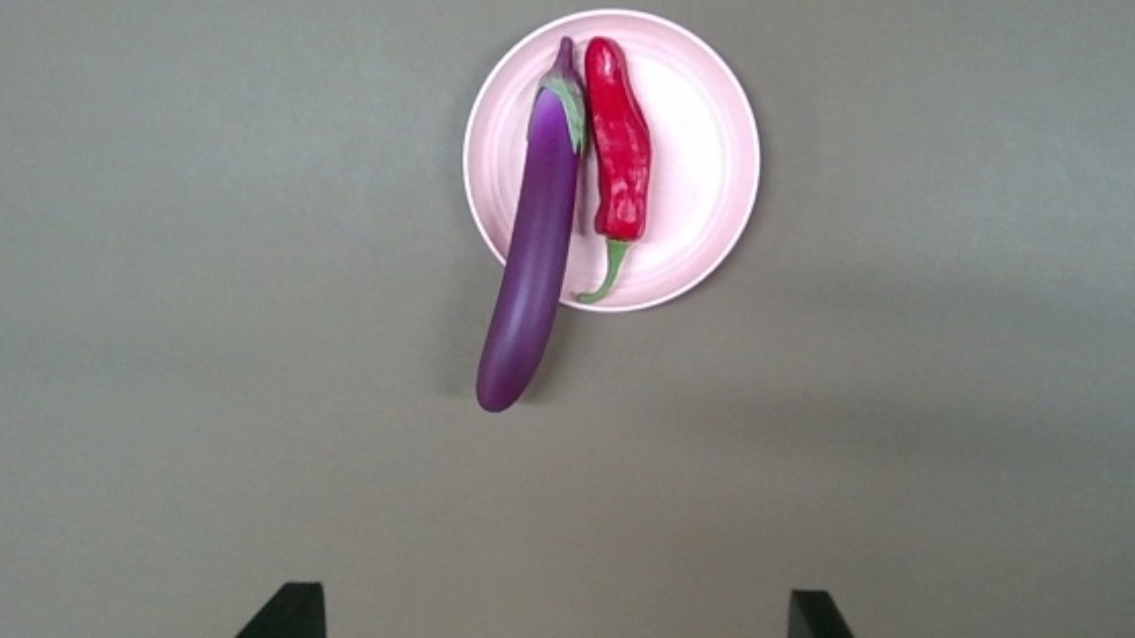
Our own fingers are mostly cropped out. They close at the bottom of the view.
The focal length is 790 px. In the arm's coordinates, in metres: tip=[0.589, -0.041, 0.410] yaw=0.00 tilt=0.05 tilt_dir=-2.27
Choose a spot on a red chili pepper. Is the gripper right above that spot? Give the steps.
Red chili pepper: at (622, 135)
Where the gripper would land: (612, 351)
Error right in the picture ≈ 0.010 m
Error up in the picture ≈ 0.149 m
Picture right, in the arm's axes = (cos(yaw), sin(yaw)) = (cos(0.00), sin(0.00)) = (1.000, 0.000)
Picture up, in the arm's axes = (-sin(yaw), cos(yaw)) = (0.000, 1.000)
Move = error right × picture right + error up × picture up = 0.010 × (1.000, 0.000) + 0.149 × (0.000, 1.000) = (0.010, 0.149) m
Goal = tip + move = (0.589, -0.041) + (0.010, 0.149) = (0.599, 0.108) m
Length of the move = √(0.010² + 0.149²) = 0.149 m
Lined up (within 0.02 m)? 0.149 ≥ 0.02, so no
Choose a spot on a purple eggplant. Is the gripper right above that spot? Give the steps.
Purple eggplant: at (557, 120)
Where the gripper would land: (612, 351)
Error right in the picture ≈ -0.031 m
Error up in the picture ≈ 0.158 m
Picture right, in the arm's axes = (cos(yaw), sin(yaw)) = (cos(0.00), sin(0.00)) = (1.000, 0.000)
Picture up, in the arm's axes = (-sin(yaw), cos(yaw)) = (0.000, 1.000)
Move = error right × picture right + error up × picture up = -0.031 × (1.000, 0.000) + 0.158 × (0.000, 1.000) = (-0.031, 0.158) m
Goal = tip + move = (0.589, -0.041) + (-0.031, 0.158) = (0.558, 0.117) m
Length of the move = √((-0.031)² + 0.158²) = 0.161 m
Lined up (within 0.02 m)? 0.161 ≥ 0.02, so no
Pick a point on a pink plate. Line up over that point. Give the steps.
Pink plate: at (693, 100)
Where the gripper would land: (612, 351)
Error right in the picture ≈ 0.059 m
Error up in the picture ≈ 0.174 m
Picture right, in the arm's axes = (cos(yaw), sin(yaw)) = (cos(0.00), sin(0.00)) = (1.000, 0.000)
Picture up, in the arm's axes = (-sin(yaw), cos(yaw)) = (0.000, 1.000)
Move = error right × picture right + error up × picture up = 0.059 × (1.000, 0.000) + 0.174 × (0.000, 1.000) = (0.059, 0.174) m
Goal = tip + move = (0.589, -0.041) + (0.059, 0.174) = (0.648, 0.133) m
Length of the move = √(0.059² + 0.174²) = 0.184 m
Lined up before the move (within 0.02 m)? 0.184 ≥ 0.02, so no
